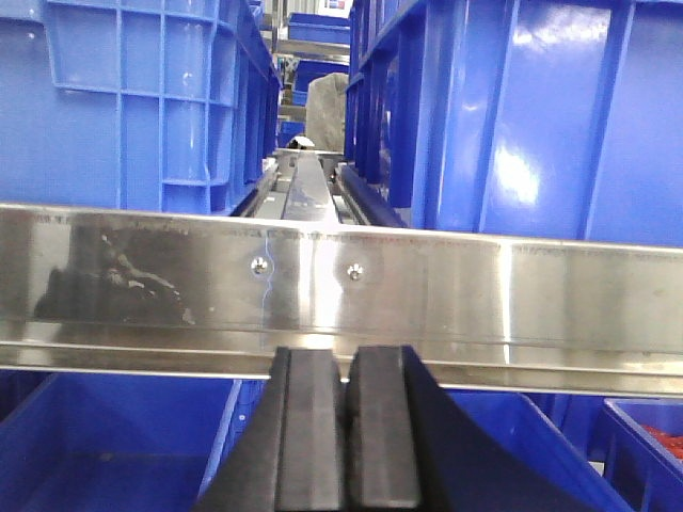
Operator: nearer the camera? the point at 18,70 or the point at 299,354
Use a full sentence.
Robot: The point at 18,70 and the point at 299,354 differ in depth, and the closer of them is the point at 299,354.
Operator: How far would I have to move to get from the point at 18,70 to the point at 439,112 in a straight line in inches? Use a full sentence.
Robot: As the crow flies, the point at 18,70 to the point at 439,112 is 9.9 inches.
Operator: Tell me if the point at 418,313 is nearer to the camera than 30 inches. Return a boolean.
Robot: true
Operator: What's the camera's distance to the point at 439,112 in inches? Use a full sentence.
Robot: Looking through the camera, the point at 439,112 is about 12.4 inches away.
